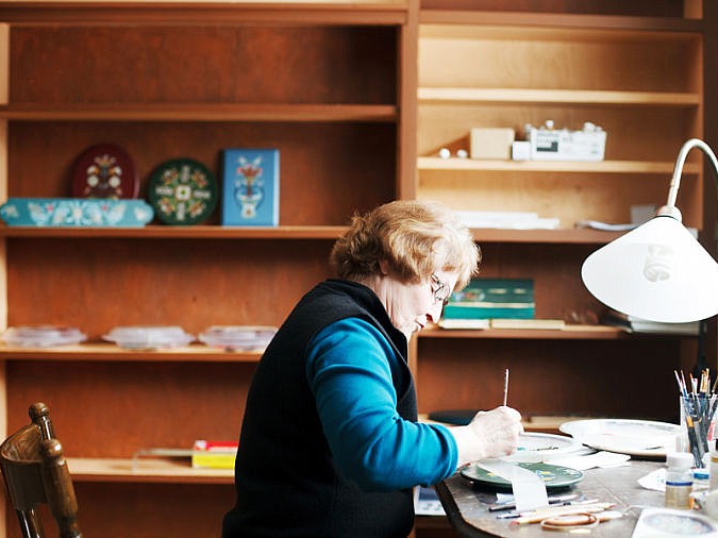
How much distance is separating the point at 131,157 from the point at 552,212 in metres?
1.67

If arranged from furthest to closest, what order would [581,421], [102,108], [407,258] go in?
[102,108]
[581,421]
[407,258]

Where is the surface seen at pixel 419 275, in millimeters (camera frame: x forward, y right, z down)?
(1845, 124, 14)

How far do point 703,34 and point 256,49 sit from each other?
169 cm

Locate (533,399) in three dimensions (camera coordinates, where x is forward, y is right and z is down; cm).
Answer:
(356, 69, 51)

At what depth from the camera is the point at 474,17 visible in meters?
3.30

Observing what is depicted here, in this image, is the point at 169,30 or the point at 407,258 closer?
the point at 407,258

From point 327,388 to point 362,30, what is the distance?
2.31m

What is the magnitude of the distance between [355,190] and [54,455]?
7.30 ft

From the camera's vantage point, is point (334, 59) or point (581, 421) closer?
point (581, 421)

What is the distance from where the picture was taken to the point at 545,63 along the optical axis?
3542mm

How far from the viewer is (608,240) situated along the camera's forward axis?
10.8 ft

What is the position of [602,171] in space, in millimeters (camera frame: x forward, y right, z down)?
(3336, 902, -360)

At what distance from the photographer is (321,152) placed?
3.55 m

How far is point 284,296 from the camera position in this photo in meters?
3.56

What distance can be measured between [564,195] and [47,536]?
248 centimetres

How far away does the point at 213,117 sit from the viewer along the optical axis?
3.36 meters

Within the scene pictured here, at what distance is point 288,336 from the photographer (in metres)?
1.70

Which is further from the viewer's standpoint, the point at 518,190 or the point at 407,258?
the point at 518,190

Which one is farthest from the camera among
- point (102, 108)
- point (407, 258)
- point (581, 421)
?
point (102, 108)

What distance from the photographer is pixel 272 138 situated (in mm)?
3548

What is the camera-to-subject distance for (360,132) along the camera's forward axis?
355 cm
